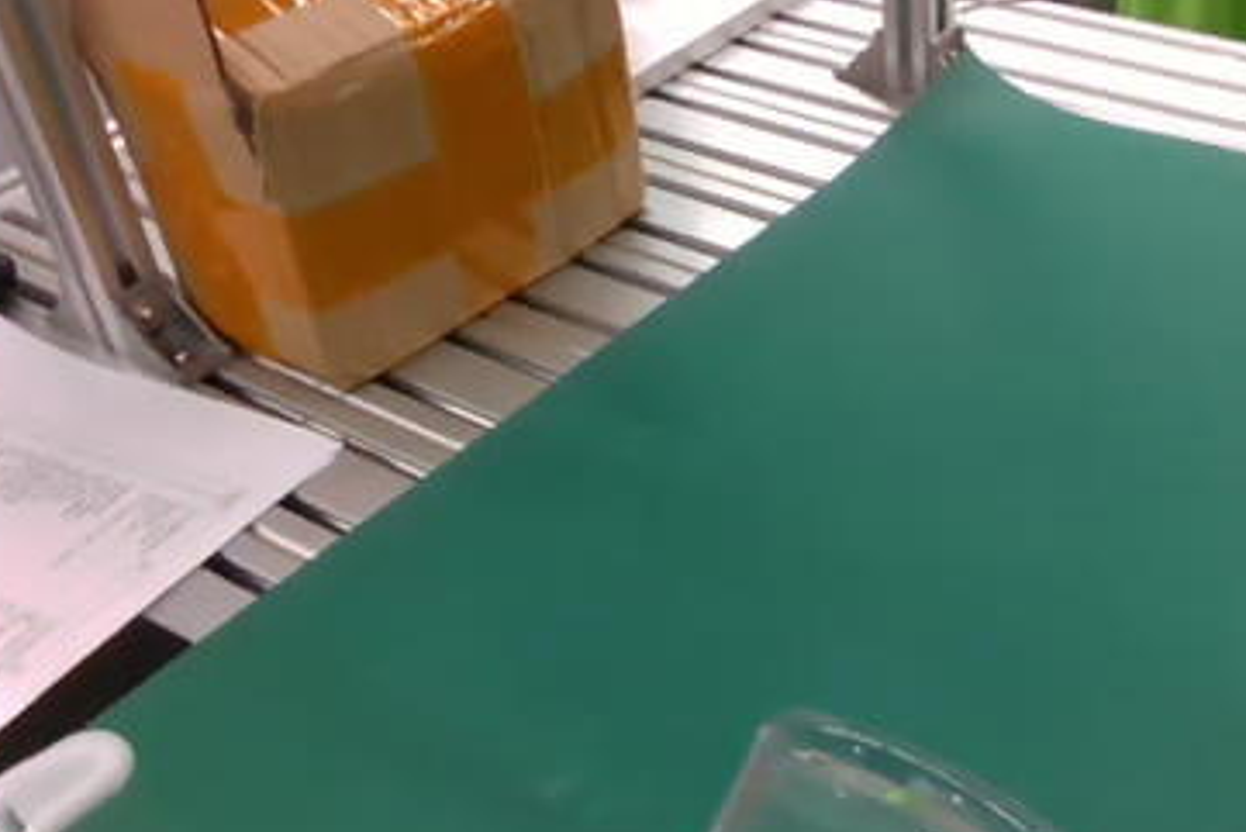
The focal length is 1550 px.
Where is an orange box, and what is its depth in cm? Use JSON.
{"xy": [360, 63], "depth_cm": 61.9}
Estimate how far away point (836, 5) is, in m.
0.978
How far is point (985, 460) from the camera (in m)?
0.626
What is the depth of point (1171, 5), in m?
1.642
